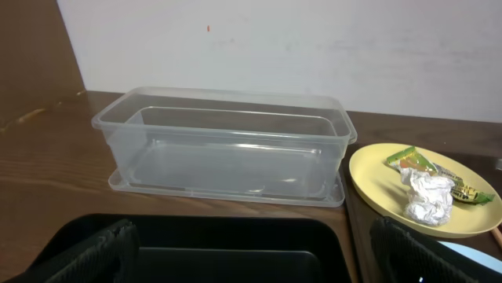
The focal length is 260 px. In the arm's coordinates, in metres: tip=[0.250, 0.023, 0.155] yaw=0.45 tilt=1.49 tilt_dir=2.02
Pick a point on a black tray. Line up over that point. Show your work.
Black tray: pixel (234, 235)
Spot straight below the gripper: below the picture
Offset right in the picture ≈ -0.011 m
Offset up in the picture ≈ 0.114 m
Picture right, in the arm's axes = (cos(yaw), sin(yaw)) = (cos(0.45), sin(0.45)) = (0.900, 0.435)
Picture up, in the arm's axes = (-sin(yaw), cos(yaw)) = (-0.435, 0.900)
Move = offset right · picture right + offset up · picture up = -0.011 · (0.900, 0.435) + 0.114 · (-0.435, 0.900) = (-0.059, 0.098) m
Goal = tip + move = (0.250, 0.023) + (-0.059, 0.098) = (0.191, 0.121) m
Length of the move = √((-0.059)² + 0.098²) = 0.114 m
Lined up before moving (within 0.02 m)? 0.114 ≥ 0.02, so no
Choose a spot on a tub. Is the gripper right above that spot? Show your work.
Tub: pixel (227, 141)
Spot straight below the gripper: below the picture
Offset right in the picture ≈ -0.027 m
Offset up in the picture ≈ 0.202 m
Picture right, in the arm's axes = (cos(yaw), sin(yaw)) = (cos(0.45), sin(0.45)) = (0.900, 0.435)
Picture up, in the arm's axes = (-sin(yaw), cos(yaw)) = (-0.435, 0.900)
Move = offset right · picture right + offset up · picture up = -0.027 · (0.900, 0.435) + 0.202 · (-0.435, 0.900) = (-0.112, 0.170) m
Goal = tip + move = (0.250, 0.023) + (-0.112, 0.170) = (0.138, 0.193) m
Length of the move = √((-0.112)² + 0.170²) = 0.204 m
Lined up (within 0.02 m)? 0.204 ≥ 0.02, so no
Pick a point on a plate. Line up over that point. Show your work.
Plate: pixel (372, 170)
Spot straight below the gripper: below the picture
Offset right in the picture ≈ 0.192 m
Offset up in the picture ≈ 0.251 m
Picture right, in the arm's axes = (cos(yaw), sin(yaw)) = (cos(0.45), sin(0.45)) = (0.900, 0.435)
Picture up, in the arm's axes = (-sin(yaw), cos(yaw)) = (-0.435, 0.900)
Move = offset right · picture right + offset up · picture up = 0.192 · (0.900, 0.435) + 0.251 · (-0.435, 0.900) = (0.064, 0.309) m
Goal = tip + move = (0.250, 0.023) + (0.064, 0.309) = (0.314, 0.332) m
Length of the move = √(0.064² + 0.309²) = 0.316 m
Lined up before moving (within 0.02 m)? 0.316 ≥ 0.02, so no
